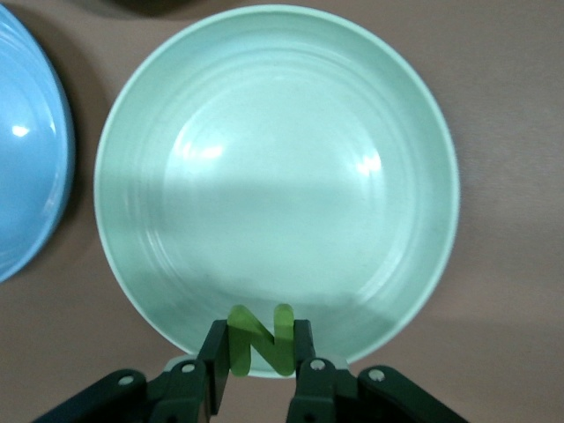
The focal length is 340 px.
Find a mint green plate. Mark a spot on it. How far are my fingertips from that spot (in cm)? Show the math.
Where the fingertips would meet: pixel (261, 337), depth ≈ 16.4 cm
Mint green plate: pixel (277, 160), depth ≈ 20.5 cm
Forward = object depth - fingertip depth = 20.5 - 16.4 = 4.1 cm
Right of the fingertips ≈ 0.7 cm
Down from the fingertips ≈ -9.1 cm
Straight-line distance = sqrt(forward^2 + right^2 + down^2) = sqrt(4.1^2 + 0.7^2 + (-9.1)^2) = 10.0 cm
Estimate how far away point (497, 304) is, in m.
0.196
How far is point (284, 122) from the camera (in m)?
0.202
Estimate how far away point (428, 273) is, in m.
0.172
